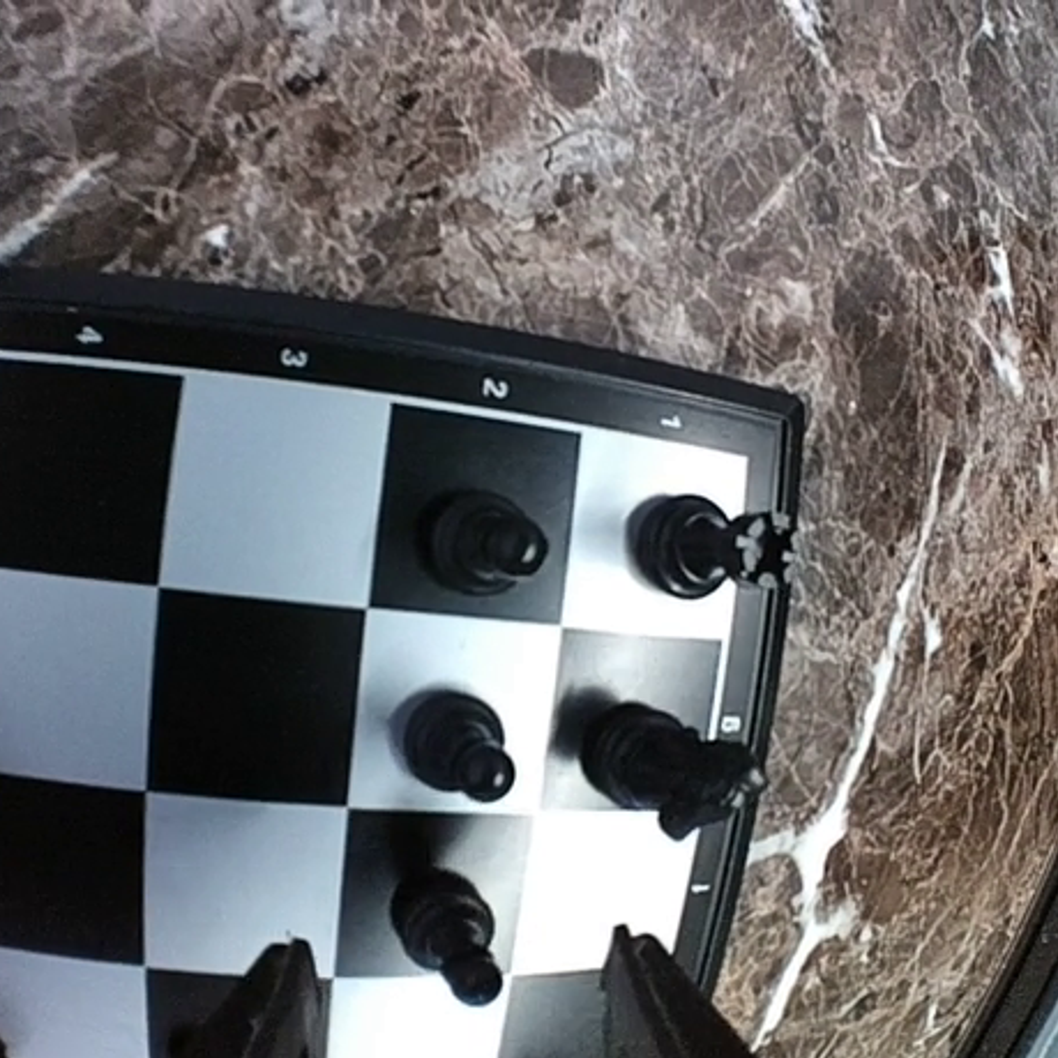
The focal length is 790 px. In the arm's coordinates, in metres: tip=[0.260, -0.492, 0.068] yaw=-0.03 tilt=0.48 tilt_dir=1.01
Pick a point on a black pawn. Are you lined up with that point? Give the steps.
Black pawn: pixel (441, 911)
Going straight down, the gripper lands at: (419, 897)
Error right in the image: about 0.003 m
Error up in the image: about -0.002 m
Image right, in the arm's axes = (cos(yaw), sin(yaw)) = (cos(-0.03), sin(-0.03)) = (1.000, -0.030)
Image up, in the arm's axes = (-sin(yaw), cos(yaw)) = (0.030, 1.000)
Move = error right * image right + error up * image up = 0.003 * (1.000, -0.030) + (-0.002) * (0.030, 1.000) = (0.003, -0.002) m
Goal = tip + move = (0.260, -0.492) + (0.003, -0.002) = (0.263, -0.494) m
Distance to move = sqrt(0.003^2 + (-0.002)^2) = 0.004 m
Lined up (within 0.02 m)? 0.004 < 0.02, so yes
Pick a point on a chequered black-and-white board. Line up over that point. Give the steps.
Chequered black-and-white board: pixel (132, 582)
Going straight down, the gripper lands at: (419, 897)
Error right in the image: about -0.042 m
Error up in the image: about 0.051 m
Image right, in the arm's axes = (cos(yaw), sin(yaw)) = (cos(-0.03), sin(-0.03)) = (1.000, -0.030)
Image up, in the arm's axes = (-sin(yaw), cos(yaw)) = (0.030, 1.000)
Move = error right * image right + error up * image up = -0.042 * (1.000, -0.030) + 0.051 * (0.030, 1.000) = (-0.040, 0.052) m
Goal = tip + move = (0.260, -0.492) + (-0.040, 0.052) = (0.220, -0.440) m
Distance to move = sqrt((-0.040)^2 + 0.052^2) = 0.066 m
Lined up before the move (within 0.02 m)? 0.066 >= 0.02, so no
